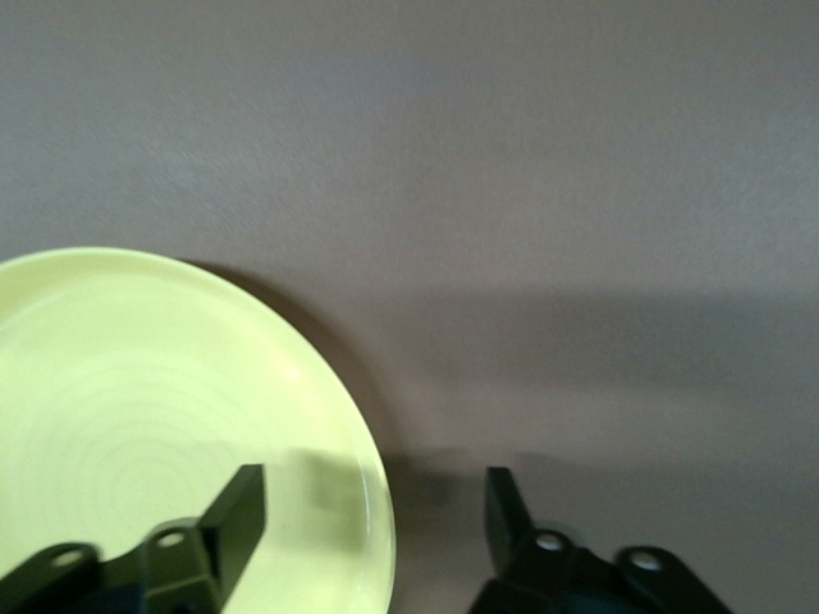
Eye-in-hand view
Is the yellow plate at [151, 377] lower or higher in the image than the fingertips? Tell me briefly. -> The yellow plate at [151, 377] is higher in the image.
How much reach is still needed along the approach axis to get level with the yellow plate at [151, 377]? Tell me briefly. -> 0.4 inches from the fingertips.
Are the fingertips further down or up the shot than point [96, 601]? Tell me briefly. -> The fingertips are further up in the shot.
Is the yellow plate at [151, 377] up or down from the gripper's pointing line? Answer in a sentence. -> It's up.
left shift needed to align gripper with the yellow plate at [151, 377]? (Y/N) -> Y.
